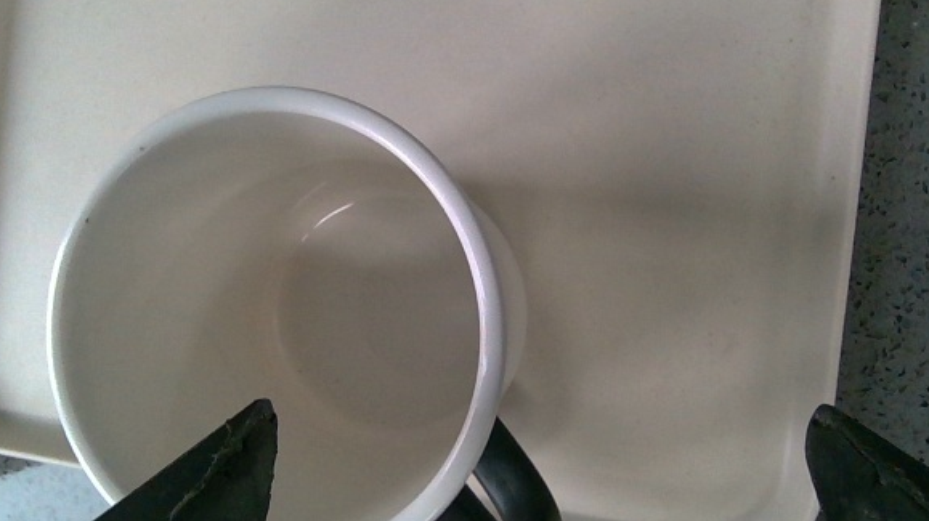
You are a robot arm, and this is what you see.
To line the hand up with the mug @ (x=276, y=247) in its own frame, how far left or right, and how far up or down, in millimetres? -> left by 76 mm, down by 24 mm
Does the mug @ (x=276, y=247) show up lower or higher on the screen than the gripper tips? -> higher
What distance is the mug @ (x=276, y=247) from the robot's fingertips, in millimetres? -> approx. 132 mm
